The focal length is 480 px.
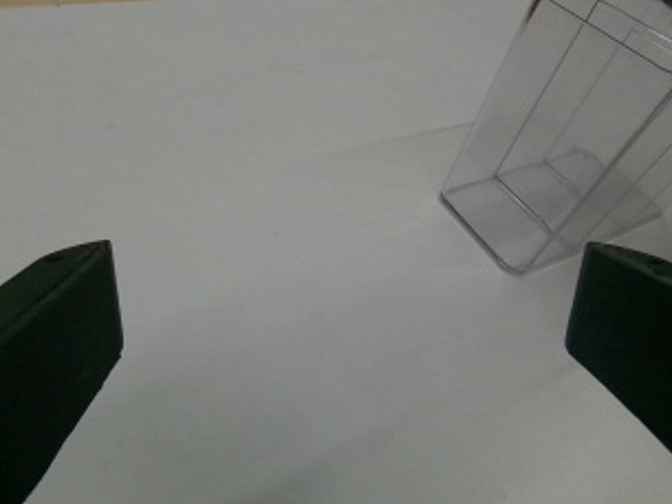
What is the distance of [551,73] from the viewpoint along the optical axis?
179 millimetres

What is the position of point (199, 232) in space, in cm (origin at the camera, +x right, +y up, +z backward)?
(-5.9, 0.9, -20.4)

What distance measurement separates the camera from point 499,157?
0.214m

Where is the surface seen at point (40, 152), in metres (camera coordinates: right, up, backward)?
(-0.136, 0.046, -0.214)

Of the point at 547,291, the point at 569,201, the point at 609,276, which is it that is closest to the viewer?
the point at 609,276

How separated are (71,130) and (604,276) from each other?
0.234 m

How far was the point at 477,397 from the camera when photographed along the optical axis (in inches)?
7.12

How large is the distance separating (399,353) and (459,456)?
42 mm

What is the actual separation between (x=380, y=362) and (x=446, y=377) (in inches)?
1.02

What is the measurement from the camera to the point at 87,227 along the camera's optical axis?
0.193m

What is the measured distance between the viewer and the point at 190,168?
0.747 ft

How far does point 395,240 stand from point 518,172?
60 millimetres

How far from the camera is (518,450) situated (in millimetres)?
171

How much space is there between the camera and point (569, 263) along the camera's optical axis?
23.9 centimetres

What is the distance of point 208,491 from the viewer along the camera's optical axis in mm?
141

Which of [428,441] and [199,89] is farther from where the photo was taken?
[199,89]

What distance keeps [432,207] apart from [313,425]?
0.426 ft

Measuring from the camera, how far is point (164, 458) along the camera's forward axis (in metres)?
0.144

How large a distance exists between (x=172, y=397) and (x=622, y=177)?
0.185 m

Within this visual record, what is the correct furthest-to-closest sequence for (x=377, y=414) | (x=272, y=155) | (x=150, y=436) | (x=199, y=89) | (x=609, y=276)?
(x=199, y=89) → (x=272, y=155) → (x=377, y=414) → (x=150, y=436) → (x=609, y=276)

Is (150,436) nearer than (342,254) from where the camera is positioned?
Yes

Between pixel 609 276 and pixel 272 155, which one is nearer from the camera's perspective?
pixel 609 276

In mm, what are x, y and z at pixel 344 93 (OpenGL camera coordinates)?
(5, 98, -298)
